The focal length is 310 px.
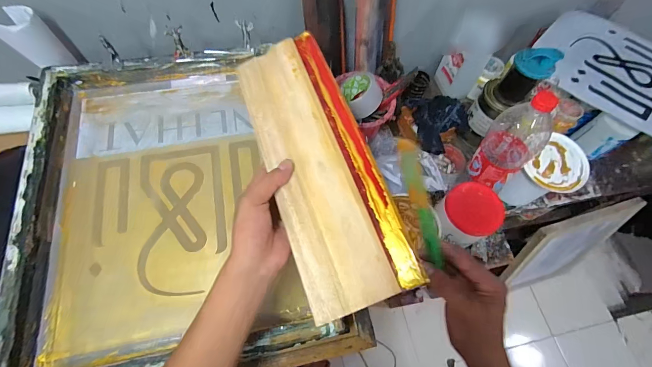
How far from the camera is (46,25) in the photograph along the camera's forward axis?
619mm

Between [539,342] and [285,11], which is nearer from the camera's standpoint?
[285,11]

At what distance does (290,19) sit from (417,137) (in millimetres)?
416

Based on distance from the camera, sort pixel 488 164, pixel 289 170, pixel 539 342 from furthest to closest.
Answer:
pixel 539 342 > pixel 488 164 > pixel 289 170

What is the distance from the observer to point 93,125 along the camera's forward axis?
0.574 m

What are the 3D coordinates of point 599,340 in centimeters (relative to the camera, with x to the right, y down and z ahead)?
(120.4, 68.9, 134.8)

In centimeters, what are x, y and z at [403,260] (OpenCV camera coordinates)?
(7.5, 7.4, 29.5)

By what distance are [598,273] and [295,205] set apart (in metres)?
1.809

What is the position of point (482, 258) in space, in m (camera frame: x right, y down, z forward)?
(0.333, 0.160, 0.653)

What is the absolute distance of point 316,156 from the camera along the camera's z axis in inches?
13.91

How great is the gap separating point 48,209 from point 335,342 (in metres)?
0.496

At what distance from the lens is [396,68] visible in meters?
0.732

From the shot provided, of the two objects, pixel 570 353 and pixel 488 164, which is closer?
pixel 488 164

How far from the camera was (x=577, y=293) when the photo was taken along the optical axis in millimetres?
1418

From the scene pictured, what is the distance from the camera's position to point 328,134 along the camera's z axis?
357 millimetres

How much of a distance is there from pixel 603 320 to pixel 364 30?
1.672 m

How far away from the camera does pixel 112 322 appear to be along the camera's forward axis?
45.3cm

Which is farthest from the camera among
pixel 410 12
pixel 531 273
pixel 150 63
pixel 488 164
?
pixel 531 273

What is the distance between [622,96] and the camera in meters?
0.696

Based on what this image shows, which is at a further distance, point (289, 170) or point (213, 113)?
point (213, 113)

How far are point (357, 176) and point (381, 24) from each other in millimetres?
551

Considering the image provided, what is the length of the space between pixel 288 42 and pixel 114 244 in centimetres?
41.4

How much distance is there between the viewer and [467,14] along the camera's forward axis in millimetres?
735
